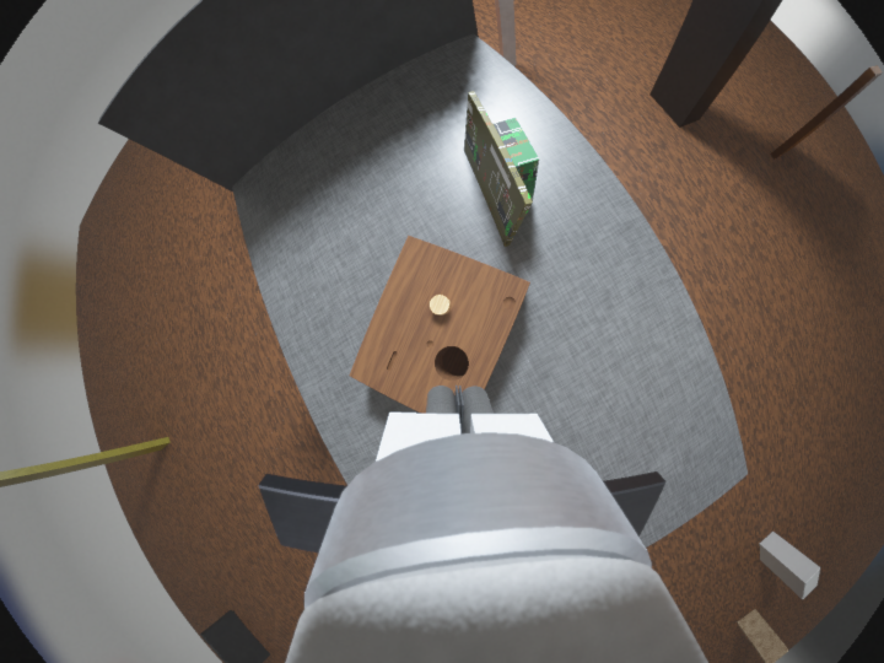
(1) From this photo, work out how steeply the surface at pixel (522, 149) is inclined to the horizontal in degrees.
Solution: around 0 deg
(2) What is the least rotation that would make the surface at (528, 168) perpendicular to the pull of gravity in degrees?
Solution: around 89 deg
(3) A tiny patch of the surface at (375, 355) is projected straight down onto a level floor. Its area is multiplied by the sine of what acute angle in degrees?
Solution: around 90 deg
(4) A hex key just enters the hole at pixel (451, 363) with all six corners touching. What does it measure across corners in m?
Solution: around 0.042 m
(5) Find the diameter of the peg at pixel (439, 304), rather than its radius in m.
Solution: around 0.023 m
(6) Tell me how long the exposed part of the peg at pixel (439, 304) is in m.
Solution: around 0.013 m
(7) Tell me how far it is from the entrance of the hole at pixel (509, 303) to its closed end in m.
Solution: around 0.003 m
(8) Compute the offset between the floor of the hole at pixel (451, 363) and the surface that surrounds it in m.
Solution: around 0.055 m
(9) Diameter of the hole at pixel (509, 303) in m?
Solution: around 0.015 m
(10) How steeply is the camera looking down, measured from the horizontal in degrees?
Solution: around 79 deg
